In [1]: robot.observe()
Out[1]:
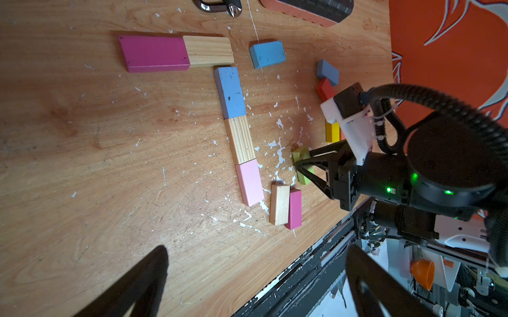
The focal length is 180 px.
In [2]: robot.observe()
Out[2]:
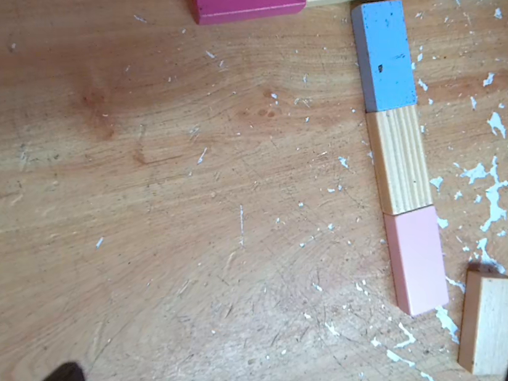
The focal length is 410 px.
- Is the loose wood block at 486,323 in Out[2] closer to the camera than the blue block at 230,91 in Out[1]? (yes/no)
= no
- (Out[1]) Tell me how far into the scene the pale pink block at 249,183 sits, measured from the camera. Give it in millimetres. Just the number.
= 253
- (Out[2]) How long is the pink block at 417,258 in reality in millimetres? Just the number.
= 60
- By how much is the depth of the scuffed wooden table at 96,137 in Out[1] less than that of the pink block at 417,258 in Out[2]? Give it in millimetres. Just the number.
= 87
